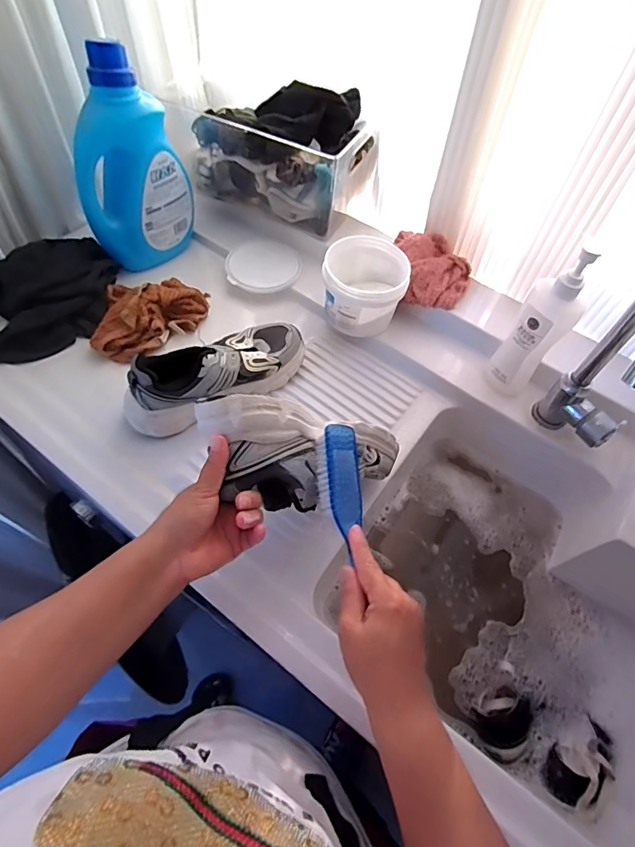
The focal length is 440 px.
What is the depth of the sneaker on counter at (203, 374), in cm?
58.2
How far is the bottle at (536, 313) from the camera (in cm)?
56.5
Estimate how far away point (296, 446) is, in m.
0.422
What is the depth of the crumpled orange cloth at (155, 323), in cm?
64.3
